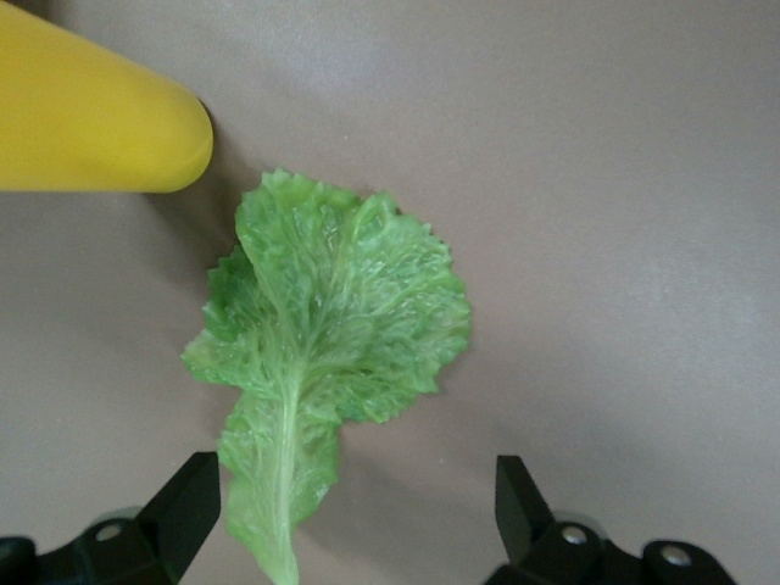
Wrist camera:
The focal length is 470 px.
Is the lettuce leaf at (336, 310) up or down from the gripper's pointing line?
up
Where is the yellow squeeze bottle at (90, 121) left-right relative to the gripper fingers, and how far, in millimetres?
left 72mm
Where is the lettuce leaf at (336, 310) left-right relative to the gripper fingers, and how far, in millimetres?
left 12mm
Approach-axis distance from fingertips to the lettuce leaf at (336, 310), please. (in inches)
1.6in
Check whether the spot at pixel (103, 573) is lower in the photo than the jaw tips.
yes
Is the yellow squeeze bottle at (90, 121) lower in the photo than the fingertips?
no
